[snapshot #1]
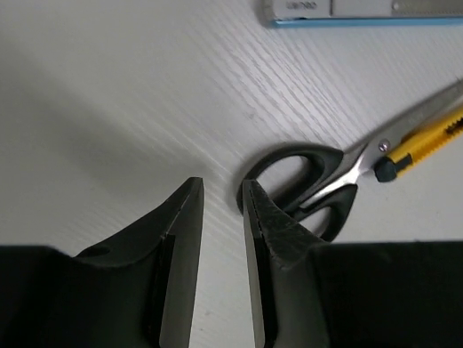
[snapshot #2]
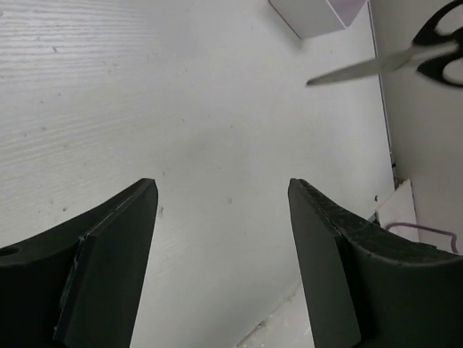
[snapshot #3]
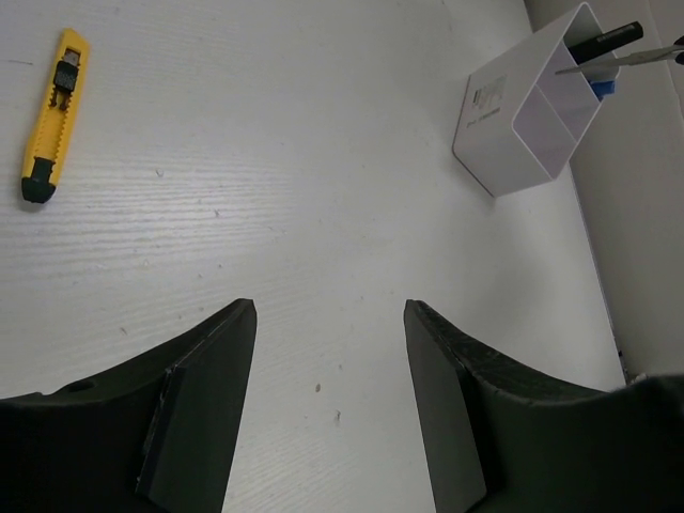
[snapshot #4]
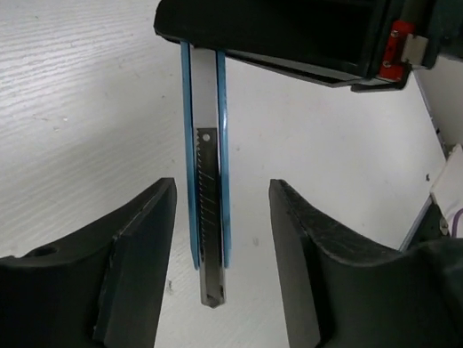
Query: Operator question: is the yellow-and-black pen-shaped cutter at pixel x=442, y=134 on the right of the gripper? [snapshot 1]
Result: yes
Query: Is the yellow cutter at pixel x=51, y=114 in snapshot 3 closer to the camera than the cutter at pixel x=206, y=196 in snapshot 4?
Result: no
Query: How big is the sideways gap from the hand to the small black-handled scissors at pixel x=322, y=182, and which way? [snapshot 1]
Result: 5.1 cm right
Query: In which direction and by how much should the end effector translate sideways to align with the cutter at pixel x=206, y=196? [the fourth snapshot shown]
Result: 0.6 cm left
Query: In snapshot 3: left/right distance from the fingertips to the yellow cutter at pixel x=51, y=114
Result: 14.5 cm left
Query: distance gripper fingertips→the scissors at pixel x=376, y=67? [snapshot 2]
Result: 21.3 cm
